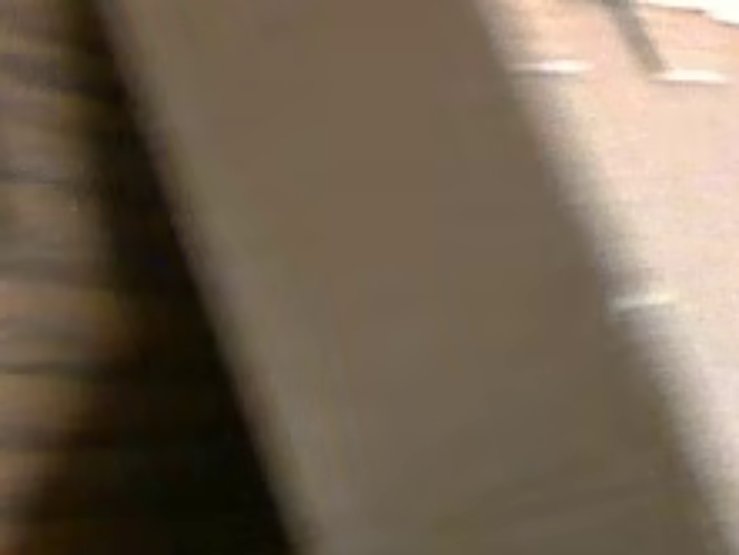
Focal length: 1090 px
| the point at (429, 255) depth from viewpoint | 3.7 inches. |
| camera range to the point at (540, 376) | 3.5 inches. |
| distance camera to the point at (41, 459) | 5.6 inches. |
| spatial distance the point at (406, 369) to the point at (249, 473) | 3.6 inches. |
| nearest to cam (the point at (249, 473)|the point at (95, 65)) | The point at (95, 65). |
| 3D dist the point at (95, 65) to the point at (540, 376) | 2.7 inches. |
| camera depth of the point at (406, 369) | 3.8 inches. |
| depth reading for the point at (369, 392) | 3.9 inches. |
